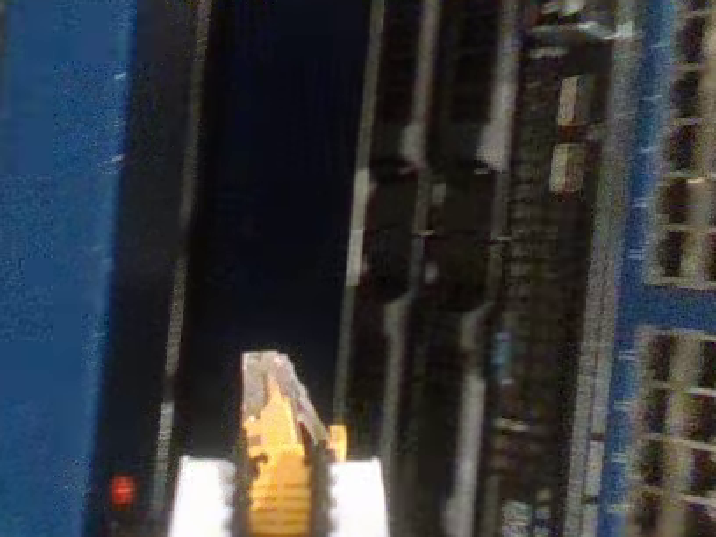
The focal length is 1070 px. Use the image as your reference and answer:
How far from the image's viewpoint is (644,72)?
298 millimetres

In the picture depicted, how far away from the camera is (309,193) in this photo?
0.368 meters

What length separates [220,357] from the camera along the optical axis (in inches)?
15.50

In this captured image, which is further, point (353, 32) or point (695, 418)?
point (353, 32)

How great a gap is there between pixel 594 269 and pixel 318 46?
130 millimetres

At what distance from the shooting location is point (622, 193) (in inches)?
11.79

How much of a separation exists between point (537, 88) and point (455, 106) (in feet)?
0.091

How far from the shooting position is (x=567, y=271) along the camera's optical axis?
30.3cm

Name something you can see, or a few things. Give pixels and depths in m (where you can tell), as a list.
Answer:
- cable (274,530)
- blue switch (690,293): 0.289 m

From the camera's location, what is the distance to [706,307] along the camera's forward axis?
28.6 cm

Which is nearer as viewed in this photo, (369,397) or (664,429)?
(664,429)

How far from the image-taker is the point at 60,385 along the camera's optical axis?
350 mm

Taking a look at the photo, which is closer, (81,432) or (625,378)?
(625,378)

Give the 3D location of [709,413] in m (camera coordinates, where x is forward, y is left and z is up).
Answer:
(0.285, -0.091, -0.037)

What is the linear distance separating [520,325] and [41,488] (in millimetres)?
165

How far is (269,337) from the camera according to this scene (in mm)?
377

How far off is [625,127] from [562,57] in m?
0.027

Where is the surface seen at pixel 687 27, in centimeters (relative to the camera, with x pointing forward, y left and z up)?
(29.4, -8.8, 6.5)
